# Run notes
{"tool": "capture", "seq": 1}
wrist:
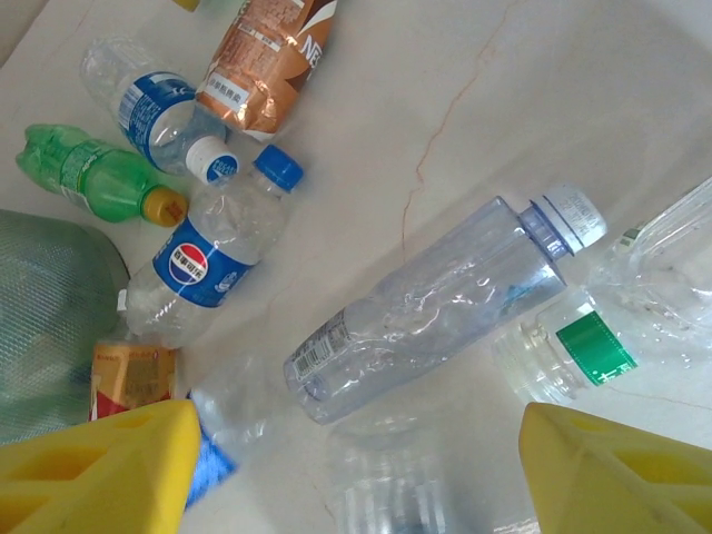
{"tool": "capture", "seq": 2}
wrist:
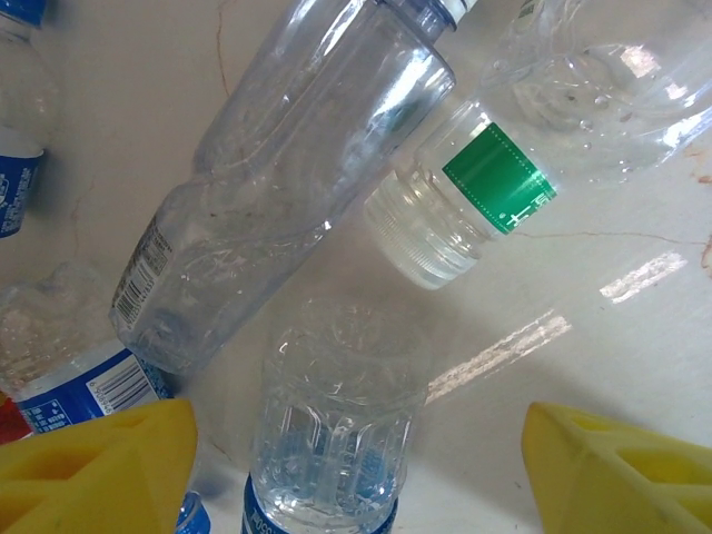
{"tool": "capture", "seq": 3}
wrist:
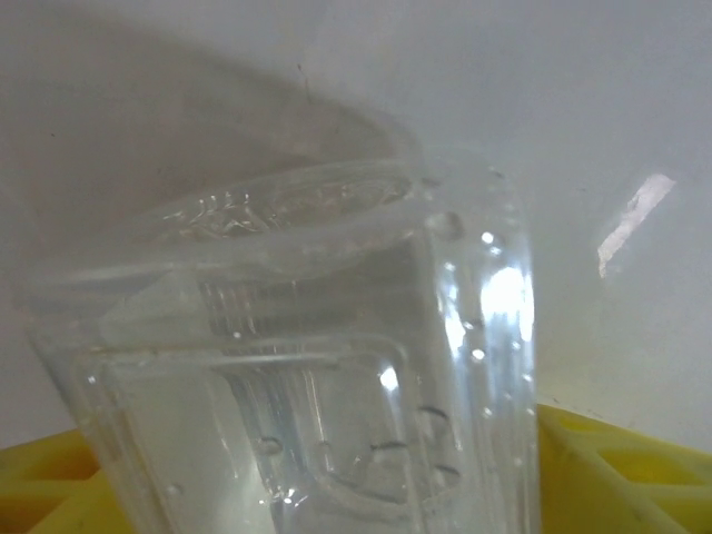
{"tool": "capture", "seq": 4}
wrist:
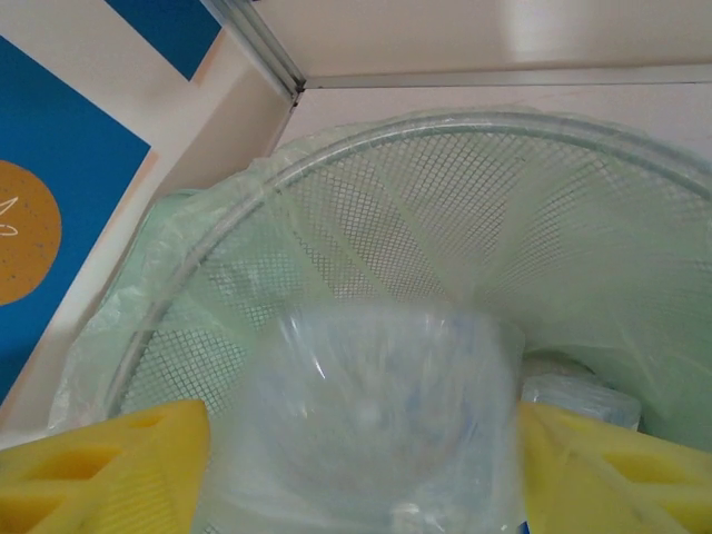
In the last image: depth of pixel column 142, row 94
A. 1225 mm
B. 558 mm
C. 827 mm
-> B
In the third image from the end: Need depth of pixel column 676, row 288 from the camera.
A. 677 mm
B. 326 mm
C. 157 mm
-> C
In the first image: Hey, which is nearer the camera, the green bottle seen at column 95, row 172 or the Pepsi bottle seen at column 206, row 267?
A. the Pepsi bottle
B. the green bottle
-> A
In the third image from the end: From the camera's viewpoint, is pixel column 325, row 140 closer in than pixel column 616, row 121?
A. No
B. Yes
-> A
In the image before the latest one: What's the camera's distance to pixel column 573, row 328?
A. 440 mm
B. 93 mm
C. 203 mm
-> B
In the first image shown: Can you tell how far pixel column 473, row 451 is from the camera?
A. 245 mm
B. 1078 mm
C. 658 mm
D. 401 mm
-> A
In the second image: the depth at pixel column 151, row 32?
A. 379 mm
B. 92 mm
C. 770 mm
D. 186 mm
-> D
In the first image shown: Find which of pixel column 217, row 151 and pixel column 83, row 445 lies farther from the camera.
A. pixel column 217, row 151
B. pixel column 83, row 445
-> A
